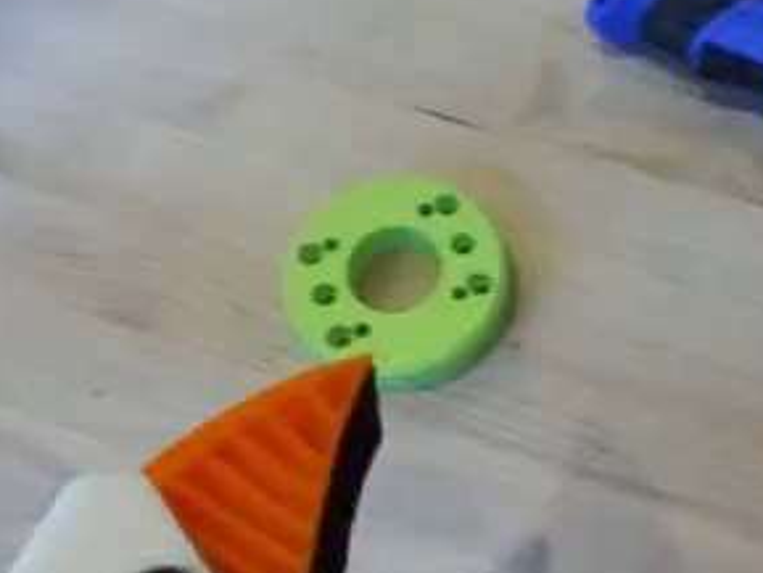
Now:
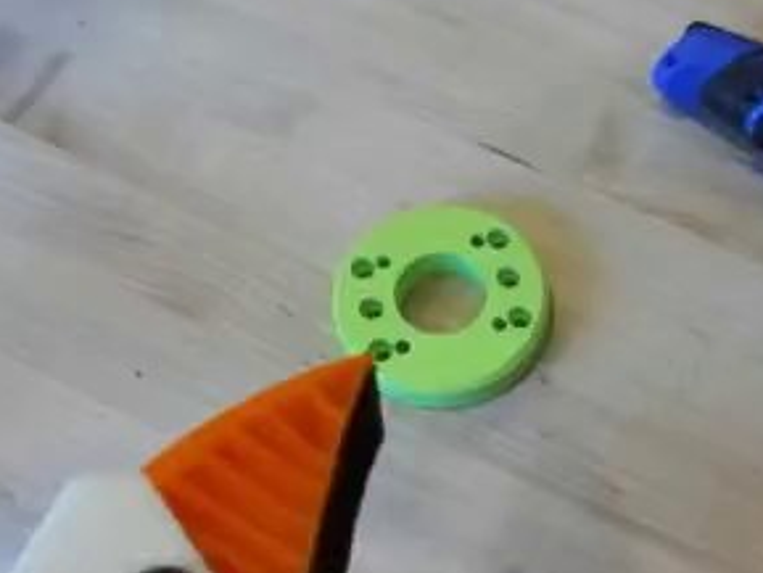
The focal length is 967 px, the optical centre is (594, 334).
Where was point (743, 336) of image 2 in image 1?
[716, 274]
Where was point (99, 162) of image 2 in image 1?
[23, 180]
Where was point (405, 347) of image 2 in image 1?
[365, 329]
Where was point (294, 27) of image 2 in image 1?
[210, 13]
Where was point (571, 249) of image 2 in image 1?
[527, 207]
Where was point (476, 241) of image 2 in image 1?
[424, 210]
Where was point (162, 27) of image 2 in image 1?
[72, 31]
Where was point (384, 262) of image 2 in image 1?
[331, 244]
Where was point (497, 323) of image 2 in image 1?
[457, 292]
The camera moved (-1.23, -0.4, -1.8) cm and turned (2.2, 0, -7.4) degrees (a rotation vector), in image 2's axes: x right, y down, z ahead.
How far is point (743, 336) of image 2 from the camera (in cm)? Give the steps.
Match in image 1: (716, 274)
Lens distortion: small
Without the rotation = (716, 274) rotated by (-2.2, 0, 7.4) degrees = (720, 327)
Shift in x = 720 − 743 = -23 px
Pixels from centre = 720 − 594 = 126 px
Depth = (focal length × move right − pixels from centre × move ahead) / shift = (967 × (-1.23) − 126 × (-1.8)) / (-23) = (-1189.41 − (-226.8)) / (-23) = -962.61 / (-23) = 41.9 cm
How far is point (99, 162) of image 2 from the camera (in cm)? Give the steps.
Match in image 1: (23, 180)
Lens distortion: small
Without the rotation = (23, 180) rotated by (-2.2, 0, 7.4) degrees = (49, 146)
Shift in x = 49 − 99 = -50 px
Pixels from centre = 49 − 594 = -545 px
Depth = (focal length × move right − pixels from centre × move ahead) / shift = (967 × (-1.23) − (-545) × (-1.8)) / (-50) = (-1189.41 − 981) / (-50) = -2170.41 / (-50) = 43.4 cm
